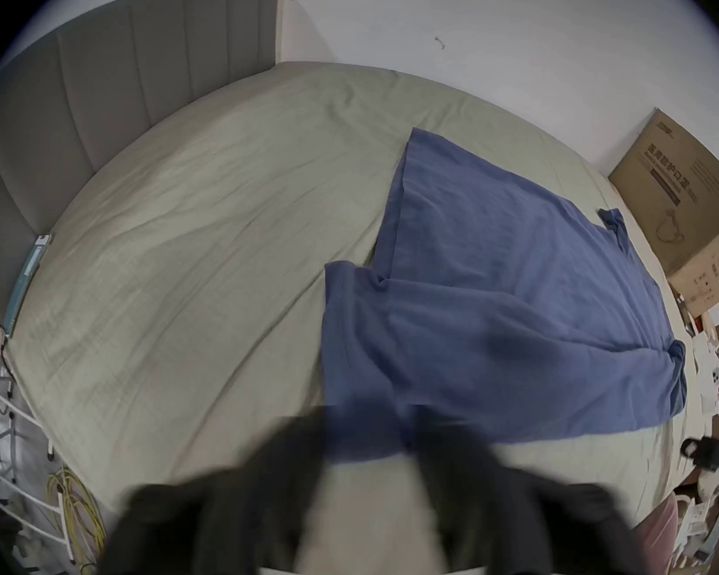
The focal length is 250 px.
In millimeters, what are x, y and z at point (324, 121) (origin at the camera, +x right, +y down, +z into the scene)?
(-56, -255, 329)

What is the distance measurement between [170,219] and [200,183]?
58 millimetres

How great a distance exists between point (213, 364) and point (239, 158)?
0.805 ft

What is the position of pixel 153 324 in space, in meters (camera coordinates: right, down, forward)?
(-0.153, 0.024, 0.142)

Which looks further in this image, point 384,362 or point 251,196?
point 251,196

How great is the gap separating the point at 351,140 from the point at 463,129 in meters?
0.26

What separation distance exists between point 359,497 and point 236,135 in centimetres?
42.6

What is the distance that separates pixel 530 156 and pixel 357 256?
511 mm

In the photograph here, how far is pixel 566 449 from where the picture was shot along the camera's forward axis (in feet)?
0.42

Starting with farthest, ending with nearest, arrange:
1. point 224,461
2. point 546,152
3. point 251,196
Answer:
point 546,152 → point 251,196 → point 224,461

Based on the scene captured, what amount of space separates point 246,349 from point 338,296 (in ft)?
0.23

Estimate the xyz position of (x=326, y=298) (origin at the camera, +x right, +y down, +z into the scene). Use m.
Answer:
(-0.023, 0.008, 0.171)

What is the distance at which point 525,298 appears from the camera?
19.8 cm

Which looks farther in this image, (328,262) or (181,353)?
(328,262)

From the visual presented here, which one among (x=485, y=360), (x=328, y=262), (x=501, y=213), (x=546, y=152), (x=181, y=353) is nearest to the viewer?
(x=181, y=353)

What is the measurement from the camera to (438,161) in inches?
11.92

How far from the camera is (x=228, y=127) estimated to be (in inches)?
12.08

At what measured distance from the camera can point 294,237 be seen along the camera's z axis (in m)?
0.20

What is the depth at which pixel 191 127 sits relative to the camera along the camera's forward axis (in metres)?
0.32

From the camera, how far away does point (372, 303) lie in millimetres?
172

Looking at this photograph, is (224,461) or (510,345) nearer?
(224,461)

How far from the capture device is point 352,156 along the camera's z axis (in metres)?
0.28

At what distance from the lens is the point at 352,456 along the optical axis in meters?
0.12
